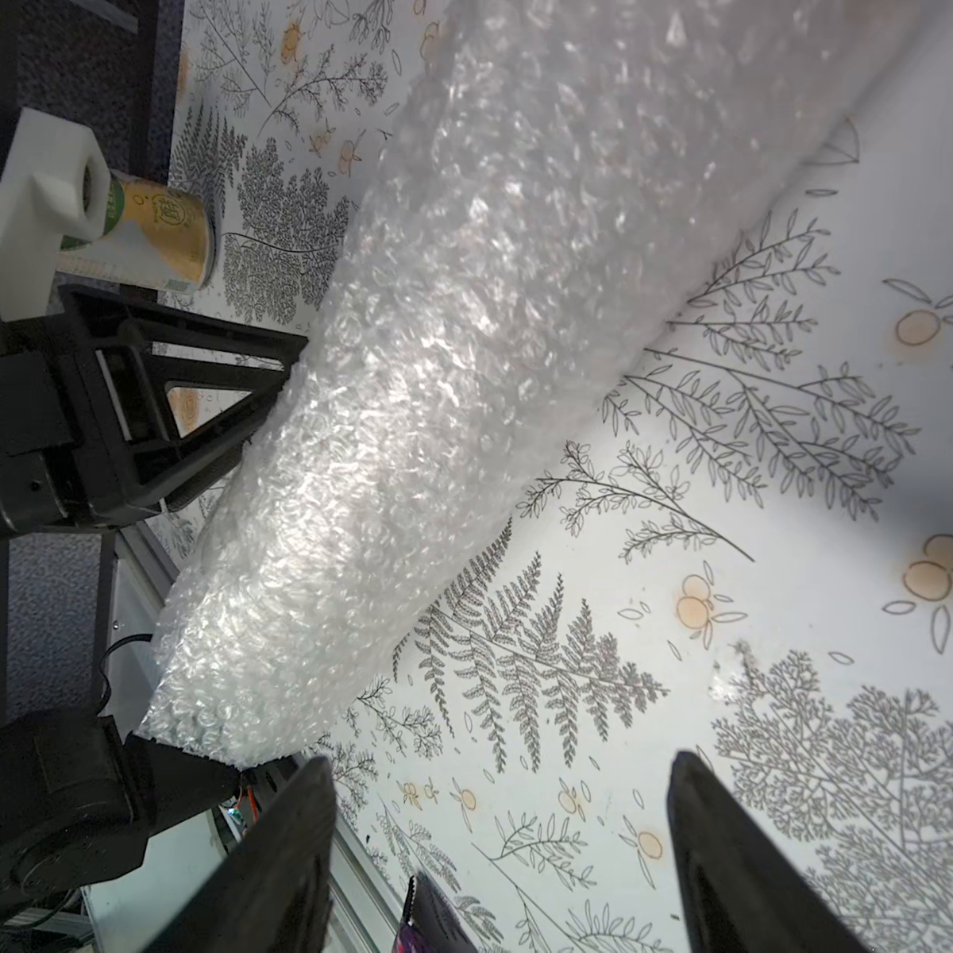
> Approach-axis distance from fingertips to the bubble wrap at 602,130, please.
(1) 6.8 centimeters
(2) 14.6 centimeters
(1) 6.8 centimeters
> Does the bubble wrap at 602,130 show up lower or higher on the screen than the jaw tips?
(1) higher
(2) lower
(1) higher
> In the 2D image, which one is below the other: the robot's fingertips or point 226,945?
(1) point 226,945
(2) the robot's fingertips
(1) point 226,945
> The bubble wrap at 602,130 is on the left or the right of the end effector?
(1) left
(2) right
(2) right
